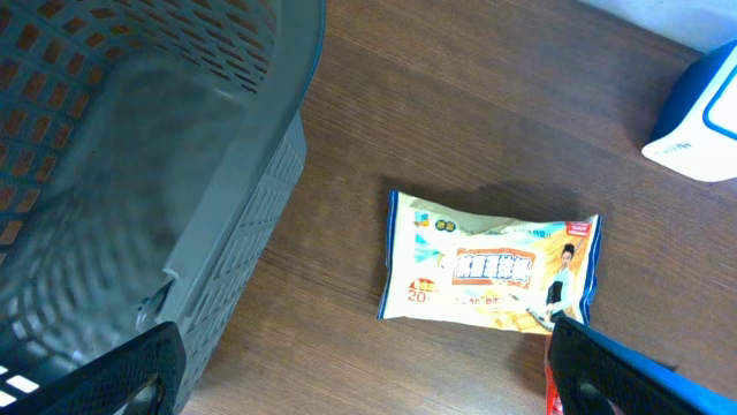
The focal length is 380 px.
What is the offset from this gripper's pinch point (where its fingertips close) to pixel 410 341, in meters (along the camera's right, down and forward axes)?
(0.047, 0.115, 0.322)

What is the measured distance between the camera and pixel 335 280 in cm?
42.0

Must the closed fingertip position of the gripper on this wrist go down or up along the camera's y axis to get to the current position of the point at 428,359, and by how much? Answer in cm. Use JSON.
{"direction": "down", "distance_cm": 13.4}

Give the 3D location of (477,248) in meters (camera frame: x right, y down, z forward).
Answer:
(0.110, 0.041, 0.380)

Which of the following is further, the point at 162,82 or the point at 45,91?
the point at 162,82

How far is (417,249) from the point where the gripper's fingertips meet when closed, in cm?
29.2

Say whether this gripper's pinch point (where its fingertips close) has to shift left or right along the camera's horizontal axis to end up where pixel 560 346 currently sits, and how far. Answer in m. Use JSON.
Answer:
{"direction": "right", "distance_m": 0.048}

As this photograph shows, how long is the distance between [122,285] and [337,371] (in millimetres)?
249

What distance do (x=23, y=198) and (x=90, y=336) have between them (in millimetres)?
154

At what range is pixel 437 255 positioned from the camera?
38.2cm

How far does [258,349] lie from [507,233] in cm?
29.7

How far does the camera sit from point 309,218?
423mm

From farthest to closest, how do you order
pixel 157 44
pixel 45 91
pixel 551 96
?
pixel 551 96 > pixel 157 44 > pixel 45 91

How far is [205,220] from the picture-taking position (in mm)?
157

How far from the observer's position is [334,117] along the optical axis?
42.8cm

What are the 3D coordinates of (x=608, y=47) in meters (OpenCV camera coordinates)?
(0.279, -0.187, 0.431)

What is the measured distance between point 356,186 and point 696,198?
389mm

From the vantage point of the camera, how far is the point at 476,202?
42.4cm

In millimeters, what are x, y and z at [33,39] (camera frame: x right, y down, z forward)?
(-277, -139, 306)

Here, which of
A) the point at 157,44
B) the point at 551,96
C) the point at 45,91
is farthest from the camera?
the point at 551,96

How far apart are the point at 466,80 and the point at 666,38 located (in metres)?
0.239

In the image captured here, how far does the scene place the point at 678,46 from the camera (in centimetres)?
43.1

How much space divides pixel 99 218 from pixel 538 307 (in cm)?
47.3

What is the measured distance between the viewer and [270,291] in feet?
1.377

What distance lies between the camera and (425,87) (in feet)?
1.410

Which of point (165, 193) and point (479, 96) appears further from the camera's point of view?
point (479, 96)
